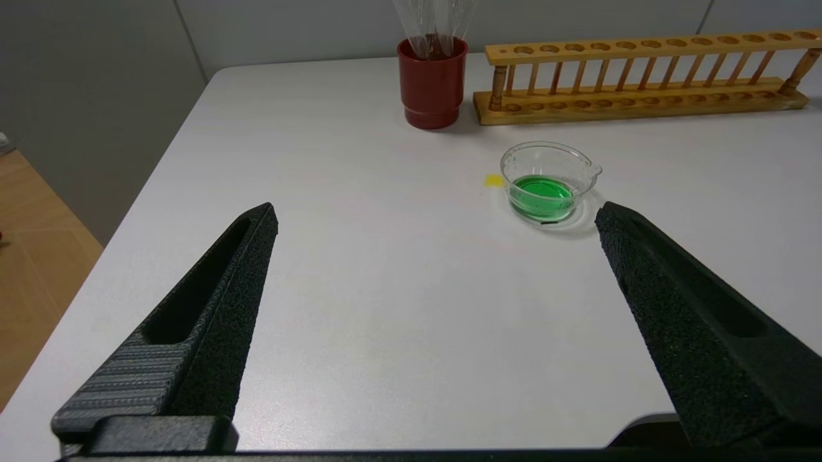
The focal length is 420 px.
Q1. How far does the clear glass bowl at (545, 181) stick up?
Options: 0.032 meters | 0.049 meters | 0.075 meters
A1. 0.032 meters

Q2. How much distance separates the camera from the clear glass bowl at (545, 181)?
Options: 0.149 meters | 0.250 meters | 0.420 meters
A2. 0.420 meters

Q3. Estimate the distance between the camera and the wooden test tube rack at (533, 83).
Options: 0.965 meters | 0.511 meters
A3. 0.511 meters

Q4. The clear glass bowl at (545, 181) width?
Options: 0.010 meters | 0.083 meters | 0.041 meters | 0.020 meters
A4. 0.083 meters

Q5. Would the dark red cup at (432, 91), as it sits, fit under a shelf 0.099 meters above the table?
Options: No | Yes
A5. Yes

